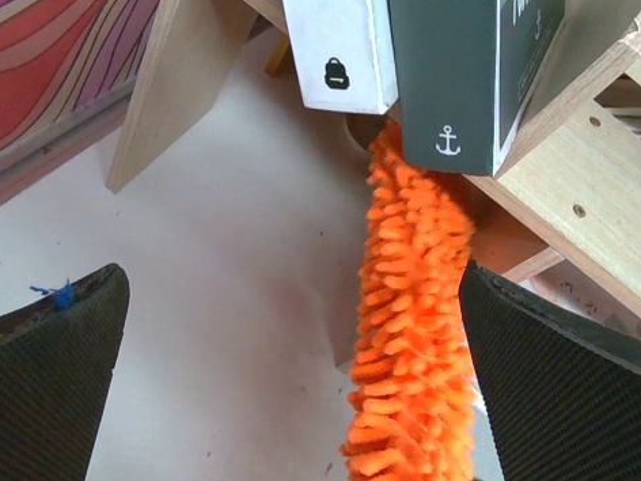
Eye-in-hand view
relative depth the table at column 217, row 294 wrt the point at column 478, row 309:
31.2 centimetres
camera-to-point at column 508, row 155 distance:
25.8 centimetres
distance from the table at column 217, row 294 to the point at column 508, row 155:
27.4 centimetres
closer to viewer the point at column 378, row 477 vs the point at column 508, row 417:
The point at column 508, row 417
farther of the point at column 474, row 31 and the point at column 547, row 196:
The point at column 547, row 196
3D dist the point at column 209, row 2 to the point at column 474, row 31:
19.1 centimetres
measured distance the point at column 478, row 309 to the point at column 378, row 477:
15.4 centimetres
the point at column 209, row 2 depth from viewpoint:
31.8 centimetres
